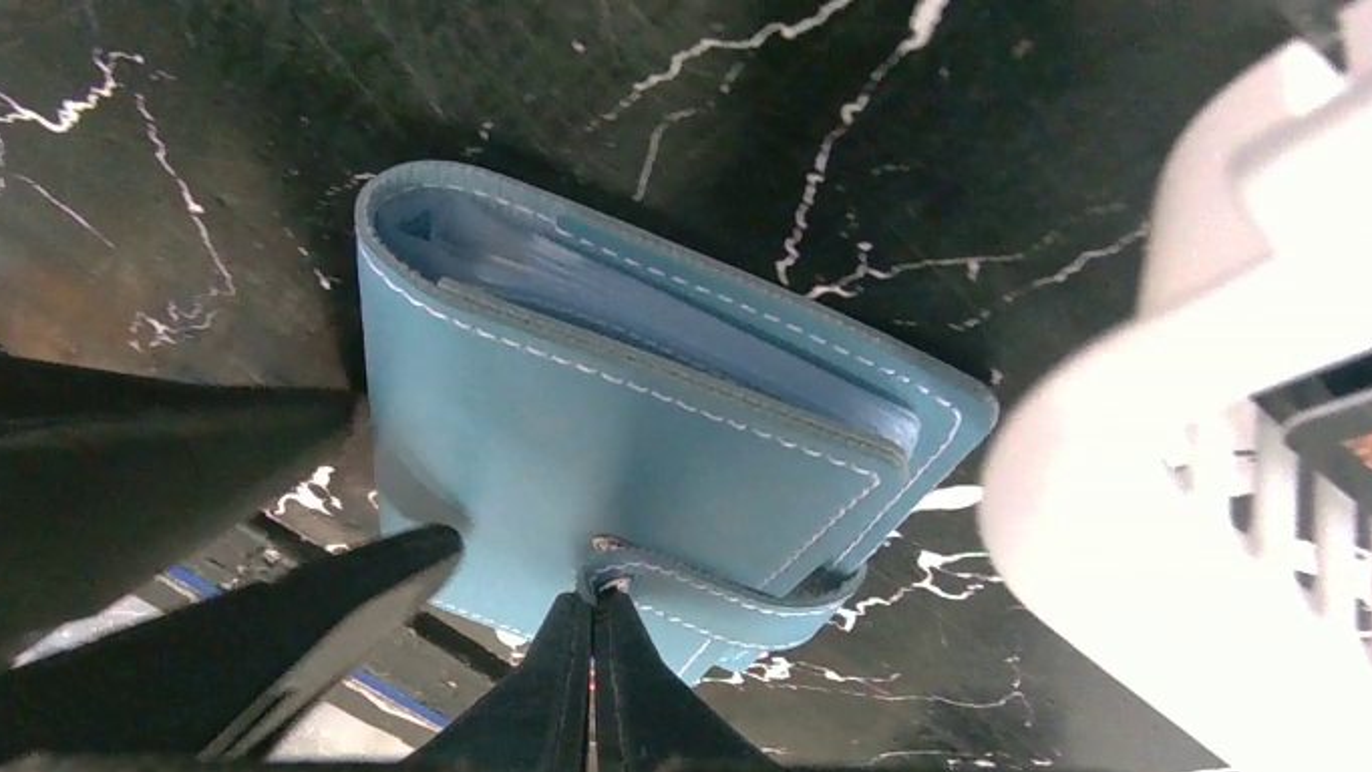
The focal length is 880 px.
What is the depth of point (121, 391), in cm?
13.2
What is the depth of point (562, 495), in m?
0.132
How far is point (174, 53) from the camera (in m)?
0.108
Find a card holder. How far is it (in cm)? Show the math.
Location: (670, 441)
Endpoints: (367, 347), (870, 554)
Size in the image = sqrt((870 - 367)**2 + (554 - 347)**2) = 544 px
True size ~ 7.6 cm
Depth = focal length * true size / size in the image = 880 * 7.6 / 544 = 12.3 cm
